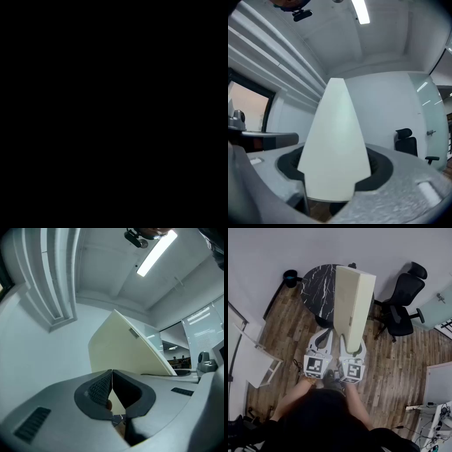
Query: What's the z-distance of the spot at pixel (370,76) from the camera? Use metres. No need to be exact.
Result: It's about 1.6 m away.
Query: Determine the distance from the spot at pixel (370,76) to the spot at pixel (390,118). Use metres. No need to be exact.
Result: Best guess: 1.2 m.
Query: Given the spot at pixel (354,70) and the spot at pixel (358,109), return the one closer to the camera.
Result: The spot at pixel (358,109) is in front.
